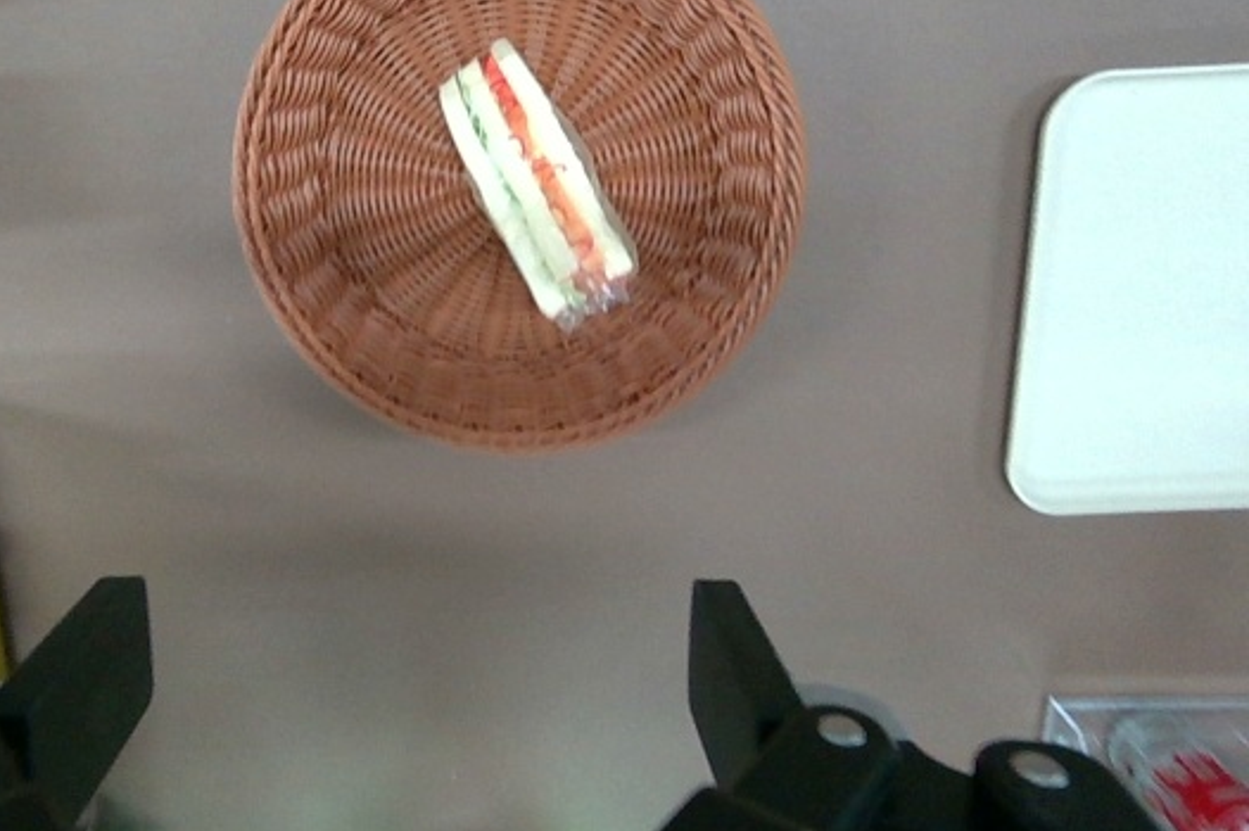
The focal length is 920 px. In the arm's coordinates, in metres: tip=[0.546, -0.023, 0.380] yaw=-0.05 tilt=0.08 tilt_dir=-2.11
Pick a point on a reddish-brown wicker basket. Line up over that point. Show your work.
Reddish-brown wicker basket: at (385, 274)
Where the gripper would land: (495, 236)
Offset right in the picture ≈ -0.063 m
Offset up in the picture ≈ -0.022 m
Picture right, in the arm's axes = (cos(yaw), sin(yaw)) = (cos(-0.05), sin(-0.05)) = (0.999, -0.050)
Picture up, in the arm's axes = (-sin(yaw), cos(yaw)) = (0.050, 0.999)
Move = offset right · picture right + offset up · picture up = -0.063 · (0.999, -0.050) + (-0.022) · (0.050, 0.999) = (-0.064, -0.019) m
Goal = tip + move = (0.546, -0.023) + (-0.064, -0.019) = (0.482, -0.042) m
Length of the move = √((-0.064)² + (-0.019)²) = 0.067 m
Lined up before the move (within 0.02 m)? 0.067 ≥ 0.02, so no
